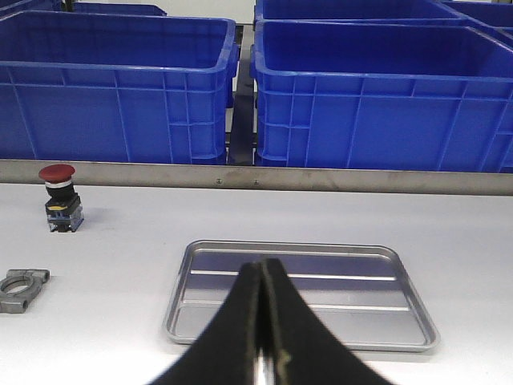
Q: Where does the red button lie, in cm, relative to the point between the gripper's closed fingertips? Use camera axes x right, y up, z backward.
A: [-23.0, 4.4, -34.1]
